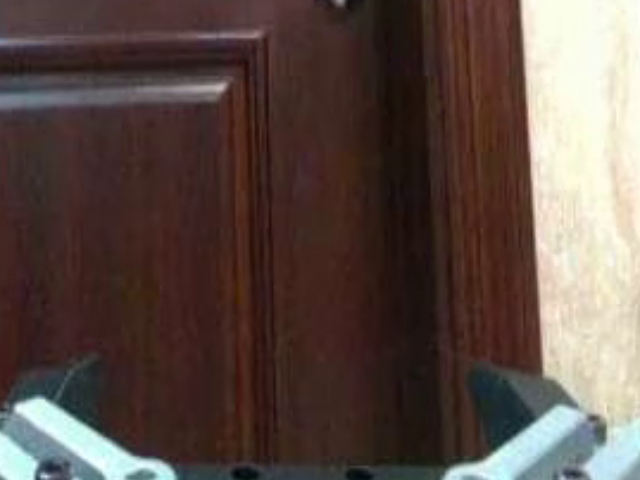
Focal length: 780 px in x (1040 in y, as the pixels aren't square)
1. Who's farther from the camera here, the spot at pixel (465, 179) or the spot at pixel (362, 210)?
Farther: the spot at pixel (362, 210)
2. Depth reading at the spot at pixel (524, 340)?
Roughly 57.9 cm from the viewpoint.
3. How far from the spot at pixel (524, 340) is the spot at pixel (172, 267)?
~27.9 cm
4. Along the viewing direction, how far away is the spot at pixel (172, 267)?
The camera is 65.0 cm from the spot at pixel (172, 267).
